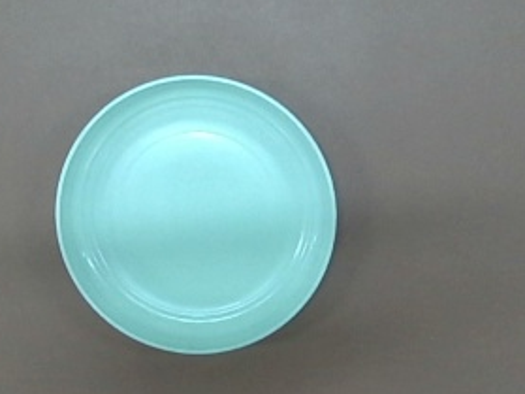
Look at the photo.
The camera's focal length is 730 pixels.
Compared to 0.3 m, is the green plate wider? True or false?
false
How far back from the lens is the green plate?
0.534 m.
